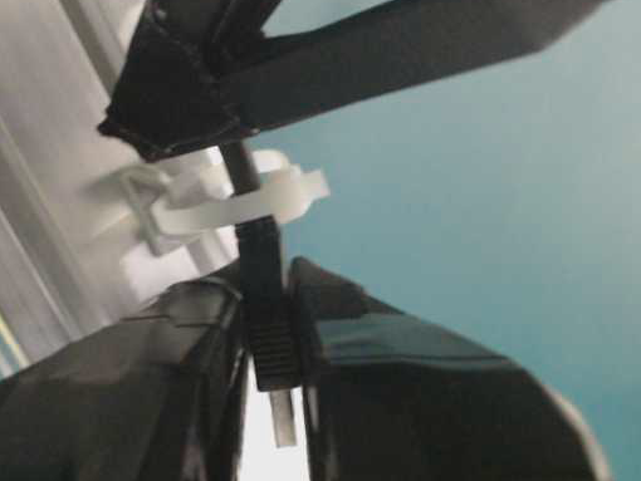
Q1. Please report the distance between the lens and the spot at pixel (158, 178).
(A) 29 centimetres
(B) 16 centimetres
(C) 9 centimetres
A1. B

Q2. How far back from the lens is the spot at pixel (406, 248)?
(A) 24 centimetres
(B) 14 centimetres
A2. A

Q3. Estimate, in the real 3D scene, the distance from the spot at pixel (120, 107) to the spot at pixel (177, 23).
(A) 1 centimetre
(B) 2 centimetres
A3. B

